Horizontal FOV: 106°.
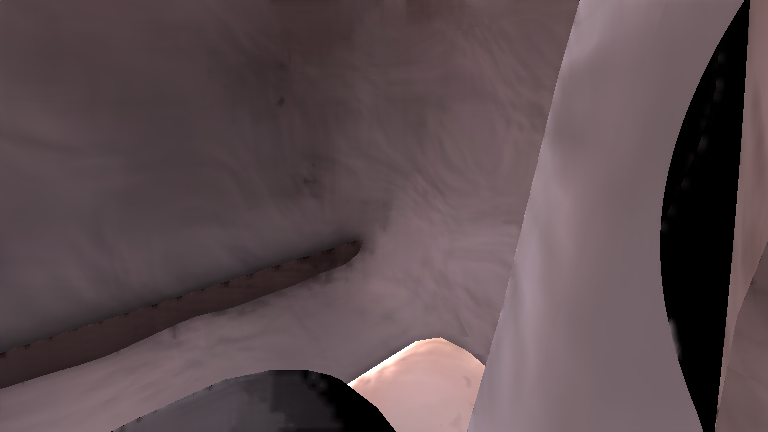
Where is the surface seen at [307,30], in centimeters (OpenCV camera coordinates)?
(-5.8, -14.0, 22.2)

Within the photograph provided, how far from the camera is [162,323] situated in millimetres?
239

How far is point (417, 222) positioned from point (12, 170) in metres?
0.31

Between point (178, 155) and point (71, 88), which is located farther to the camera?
point (178, 155)

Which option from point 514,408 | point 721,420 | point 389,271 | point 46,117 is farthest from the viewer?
point 389,271

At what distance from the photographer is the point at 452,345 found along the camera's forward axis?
0.949ft

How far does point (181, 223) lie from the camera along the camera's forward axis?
0.24m

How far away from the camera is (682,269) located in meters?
0.13

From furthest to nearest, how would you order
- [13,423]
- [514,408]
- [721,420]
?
[13,423] → [721,420] → [514,408]

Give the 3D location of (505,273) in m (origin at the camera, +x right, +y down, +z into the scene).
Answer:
(0.114, 0.054, 0.276)

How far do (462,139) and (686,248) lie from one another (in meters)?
0.18

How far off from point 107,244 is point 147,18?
15.5cm

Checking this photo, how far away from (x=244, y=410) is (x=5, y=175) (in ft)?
0.69

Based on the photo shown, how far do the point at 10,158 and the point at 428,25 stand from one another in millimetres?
288

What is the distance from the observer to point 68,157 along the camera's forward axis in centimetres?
18.5

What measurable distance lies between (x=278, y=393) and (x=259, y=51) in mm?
224

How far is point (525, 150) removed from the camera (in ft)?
0.78

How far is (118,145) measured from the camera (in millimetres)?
196

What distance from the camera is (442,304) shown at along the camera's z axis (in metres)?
0.32

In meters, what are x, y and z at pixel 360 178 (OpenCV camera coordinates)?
(-0.026, -0.041, 0.318)

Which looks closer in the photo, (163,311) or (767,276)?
(767,276)

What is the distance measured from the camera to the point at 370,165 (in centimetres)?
31.5

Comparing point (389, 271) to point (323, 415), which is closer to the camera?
point (323, 415)
